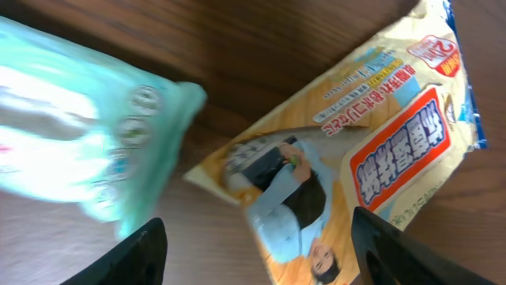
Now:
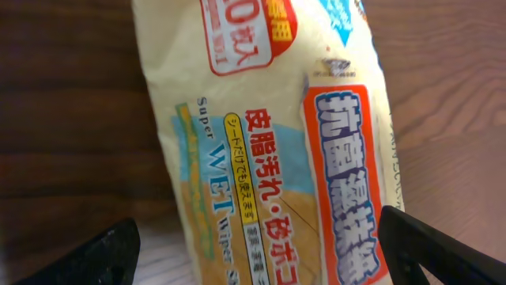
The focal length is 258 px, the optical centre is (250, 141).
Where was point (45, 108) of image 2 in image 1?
[253, 94]
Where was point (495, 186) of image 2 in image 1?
out of view
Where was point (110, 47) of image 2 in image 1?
[291, 71]
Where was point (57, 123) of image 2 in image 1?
[255, 103]
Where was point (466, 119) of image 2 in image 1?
out of view
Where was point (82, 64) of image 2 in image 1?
[276, 76]
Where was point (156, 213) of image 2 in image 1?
hidden
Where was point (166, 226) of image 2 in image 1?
hidden
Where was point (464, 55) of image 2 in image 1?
out of view
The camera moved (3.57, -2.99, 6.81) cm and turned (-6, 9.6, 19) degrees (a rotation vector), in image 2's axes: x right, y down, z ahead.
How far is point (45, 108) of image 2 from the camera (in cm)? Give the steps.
Match in image 1: (253, 94)
Lens distortion: small
Without the rotation = (253, 94) rotated by (6, -9.6, -19) degrees = (189, 74)
Shift in x = 189 - 45 = 144 px
Pixels from centre = 189 - 250 = -61 px
Depth = (focal length × move right - pixels from centre × move ahead) / shift = (258 × 3.57 - (-61) × 6.81) / 144 = (921.06 - (-415.41)) / 144 = 1336.47 / 144 = 9.3 cm
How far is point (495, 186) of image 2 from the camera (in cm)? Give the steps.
Match in image 1: out of view, so can't triangulate
Depth by eye ≈ 30.4 cm
